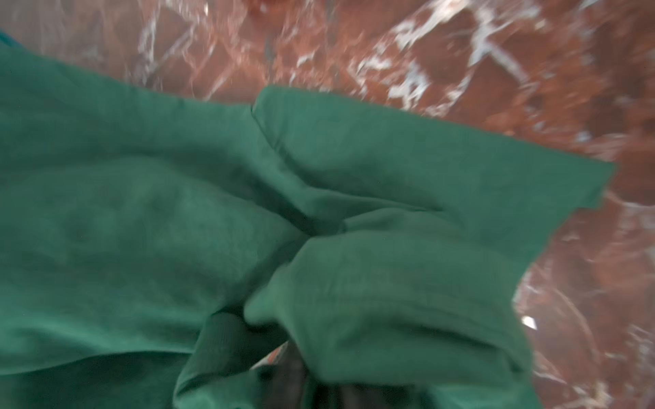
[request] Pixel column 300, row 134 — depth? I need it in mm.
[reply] 162 mm
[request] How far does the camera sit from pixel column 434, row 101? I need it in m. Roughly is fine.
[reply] 0.16 m
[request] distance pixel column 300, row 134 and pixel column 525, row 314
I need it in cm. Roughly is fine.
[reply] 18 cm
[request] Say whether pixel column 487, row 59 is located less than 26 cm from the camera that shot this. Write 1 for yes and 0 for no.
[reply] 1
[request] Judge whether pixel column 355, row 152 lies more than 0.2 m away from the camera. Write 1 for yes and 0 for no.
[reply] 0
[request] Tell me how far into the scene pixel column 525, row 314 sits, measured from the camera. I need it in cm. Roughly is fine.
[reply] 14 cm
